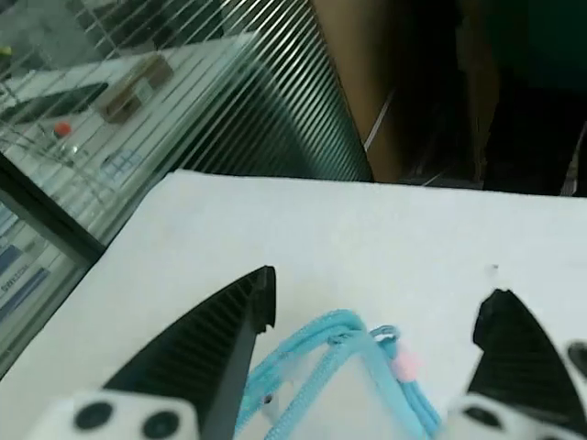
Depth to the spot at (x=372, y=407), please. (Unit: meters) In camera coordinates, the spot at (x=372, y=407) has a depth of 0.357 m.
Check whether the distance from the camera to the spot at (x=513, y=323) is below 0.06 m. No
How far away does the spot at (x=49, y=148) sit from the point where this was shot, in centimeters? The estimated depth of the spot at (x=49, y=148) from the camera is 63.3 cm.
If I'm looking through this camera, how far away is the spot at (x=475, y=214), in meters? The spot at (x=475, y=214) lies at roughly 0.440 m from the camera.
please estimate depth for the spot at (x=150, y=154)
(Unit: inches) The spot at (x=150, y=154) has a depth from the camera of 30.4 in.
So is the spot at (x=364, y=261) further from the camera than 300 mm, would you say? Yes
